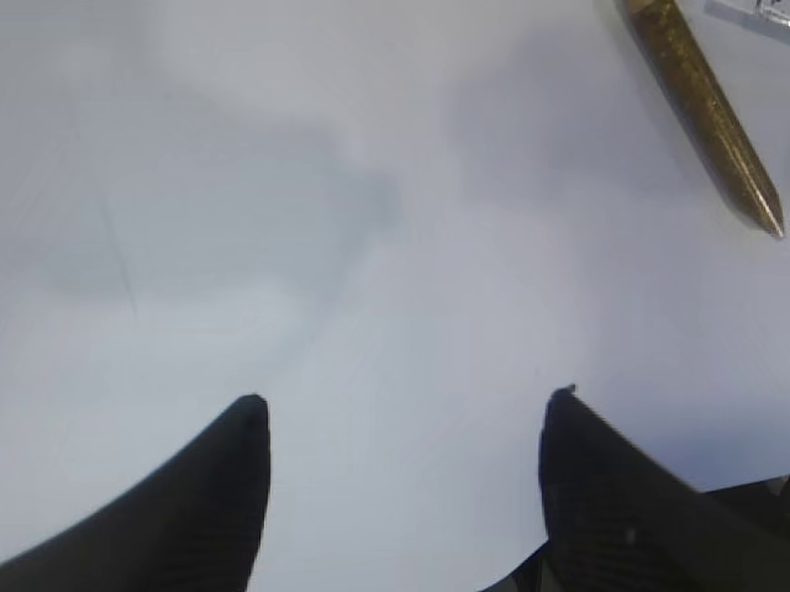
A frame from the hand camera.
**Give the up/down error between the gripper's forward axis and the gold glue, measured in the wrist camera view.**
Around 4.9 centimeters up, I think.

**how much do we shift the wrist sideways to center the fingers on the gold glue**
10.7 centimeters right, more or less.

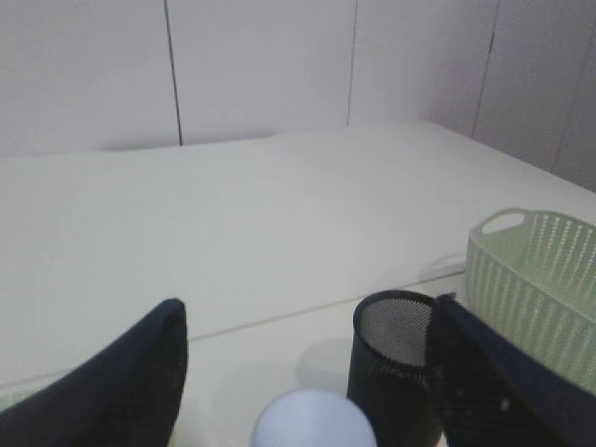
**Give the up/down error between the gripper's forward axis and the bottle cap, measured in the wrist camera view.**
Around 4.0 centimeters down, I think.

